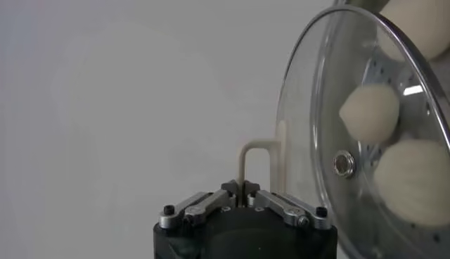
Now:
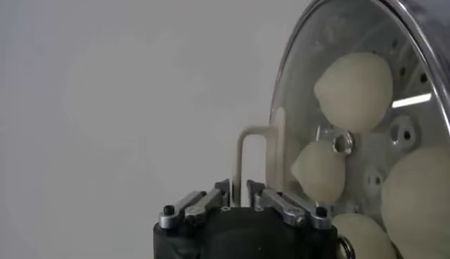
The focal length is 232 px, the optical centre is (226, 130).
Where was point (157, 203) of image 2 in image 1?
[193, 166]
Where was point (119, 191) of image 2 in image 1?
[157, 155]
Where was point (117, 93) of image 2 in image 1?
[153, 61]
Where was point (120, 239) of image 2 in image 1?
[159, 200]
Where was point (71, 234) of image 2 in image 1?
[113, 195]
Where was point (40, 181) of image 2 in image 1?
[83, 145]
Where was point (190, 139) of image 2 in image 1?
[224, 104]
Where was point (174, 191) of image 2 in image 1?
[210, 155]
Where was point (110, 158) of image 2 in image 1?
[148, 124]
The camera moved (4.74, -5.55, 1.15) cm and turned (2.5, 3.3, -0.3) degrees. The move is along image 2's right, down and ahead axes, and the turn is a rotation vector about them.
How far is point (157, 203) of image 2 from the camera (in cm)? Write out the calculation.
In image 1: (193, 166)
Lens distortion: small
Corrected for the turn = (193, 166) rotated by (-2.5, -3.3, 0.3) degrees = (179, 177)
Parallax in y = 177 - 203 = -26 px
Pixels from centre = 177 - 130 = 47 px
Depth = (focal length · move down - pixels from centre · move ahead) / parallax = (232 · (-5.55) - 47 · 1.15) / (-26) = (-1287.6 - 54.05) / (-26) = -1341.65 / (-26) = 51.6 cm
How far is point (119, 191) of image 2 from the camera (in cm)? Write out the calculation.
In image 1: (157, 155)
Lens distortion: small
Corrected for the turn = (157, 155) rotated by (-2.5, -3.3, 0.3) degrees = (142, 165)
Parallax in y = 165 - 191 = -26 px
Pixels from centre = 165 - 130 = 35 px
Depth = (focal length · move down - pixels from centre · move ahead) / parallax = (232 · (-5.55) - 35 · 1.15) / (-26) = (-1287.6 - 40.25) / (-26) = -1327.85 / (-26) = 51.1 cm
